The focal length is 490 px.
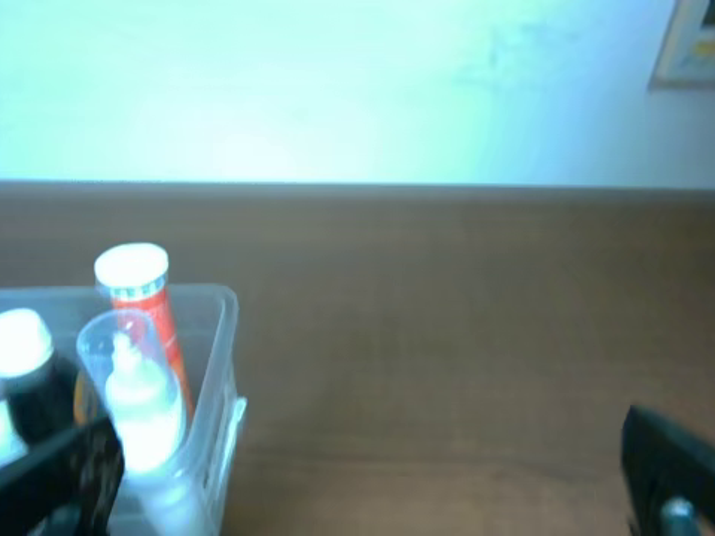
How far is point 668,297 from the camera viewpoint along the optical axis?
1.479ft

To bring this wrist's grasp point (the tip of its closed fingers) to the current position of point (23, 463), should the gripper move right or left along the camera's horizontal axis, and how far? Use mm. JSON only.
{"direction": "left", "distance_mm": 47}

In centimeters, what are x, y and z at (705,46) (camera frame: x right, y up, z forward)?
(38.1, 24.3, 52.8)

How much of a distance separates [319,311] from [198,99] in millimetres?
329

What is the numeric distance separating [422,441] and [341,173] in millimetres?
401

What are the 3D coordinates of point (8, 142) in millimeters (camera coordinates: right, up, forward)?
(-455, 164, 617)

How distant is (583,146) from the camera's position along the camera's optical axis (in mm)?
611

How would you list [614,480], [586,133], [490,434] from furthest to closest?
[586,133] → [490,434] → [614,480]

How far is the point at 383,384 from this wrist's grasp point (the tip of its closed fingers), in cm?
27.5

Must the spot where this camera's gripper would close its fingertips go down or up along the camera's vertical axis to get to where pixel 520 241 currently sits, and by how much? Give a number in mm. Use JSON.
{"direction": "up", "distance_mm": 63}

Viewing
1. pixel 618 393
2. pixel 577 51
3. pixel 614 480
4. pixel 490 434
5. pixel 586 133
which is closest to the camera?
pixel 614 480

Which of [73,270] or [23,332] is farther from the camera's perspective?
[73,270]

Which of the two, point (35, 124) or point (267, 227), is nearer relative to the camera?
point (267, 227)

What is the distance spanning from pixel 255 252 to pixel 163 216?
0.480 ft

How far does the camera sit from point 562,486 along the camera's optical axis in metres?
0.297

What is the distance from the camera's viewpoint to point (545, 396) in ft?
1.166

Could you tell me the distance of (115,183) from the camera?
0.646m

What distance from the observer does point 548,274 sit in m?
0.481

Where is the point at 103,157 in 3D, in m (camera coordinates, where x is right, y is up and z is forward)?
(-0.334, 0.146, 0.628)

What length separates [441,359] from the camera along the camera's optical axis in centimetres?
38.5

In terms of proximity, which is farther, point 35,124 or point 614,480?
point 35,124

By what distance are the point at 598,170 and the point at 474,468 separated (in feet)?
1.559

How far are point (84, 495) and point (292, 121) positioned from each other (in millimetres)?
569

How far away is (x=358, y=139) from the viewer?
0.611m

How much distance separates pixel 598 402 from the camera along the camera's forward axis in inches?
13.80

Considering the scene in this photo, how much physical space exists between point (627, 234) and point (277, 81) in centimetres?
44.0

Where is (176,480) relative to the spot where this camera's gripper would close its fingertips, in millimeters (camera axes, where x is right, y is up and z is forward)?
(-73, -52, 101)
